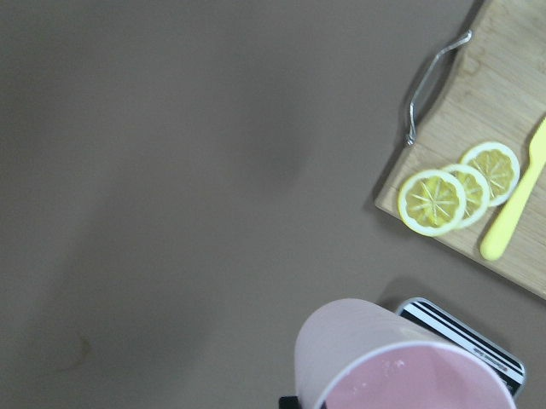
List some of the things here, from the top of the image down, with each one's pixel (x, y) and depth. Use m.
1. wooden cutting board: [495, 88]; 0.351 m
2. lemon slice: [500, 166]; 0.353 m
3. lemon slice: [475, 185]; 0.345 m
4. lemon slice: [431, 202]; 0.343 m
5. yellow plastic knife: [500, 233]; 0.352 m

